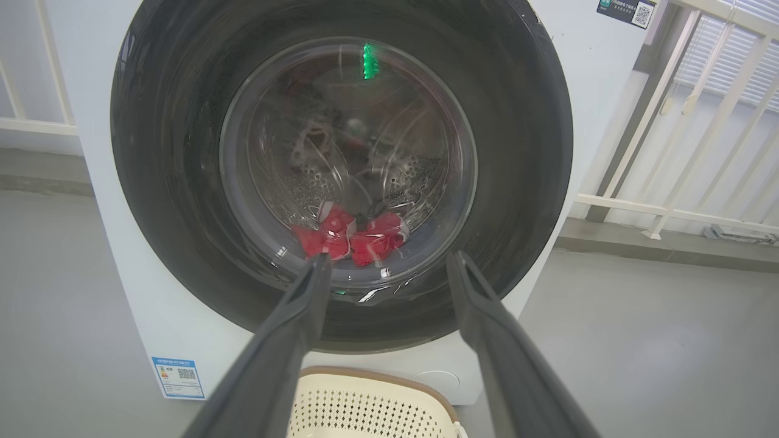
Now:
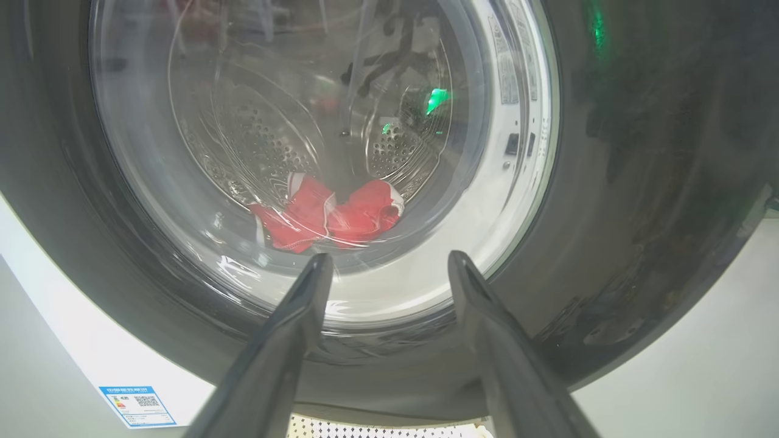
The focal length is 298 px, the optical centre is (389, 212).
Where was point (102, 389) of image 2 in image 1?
[154, 359]
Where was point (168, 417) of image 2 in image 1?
[200, 391]
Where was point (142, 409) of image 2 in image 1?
[180, 380]
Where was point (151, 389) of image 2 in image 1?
[192, 363]
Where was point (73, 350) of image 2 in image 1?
[141, 323]
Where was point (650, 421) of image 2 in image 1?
out of view
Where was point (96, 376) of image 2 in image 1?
[152, 346]
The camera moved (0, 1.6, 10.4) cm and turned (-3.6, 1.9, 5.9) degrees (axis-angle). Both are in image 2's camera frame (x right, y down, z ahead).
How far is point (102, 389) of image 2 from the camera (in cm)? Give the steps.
Match in image 1: (154, 359)
Lens distortion: too large to triangulate
Depth ≈ 35.1 cm
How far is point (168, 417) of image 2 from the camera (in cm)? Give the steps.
Match in image 1: (200, 391)
Lens distortion: too large to triangulate
Depth ≈ 39.8 cm
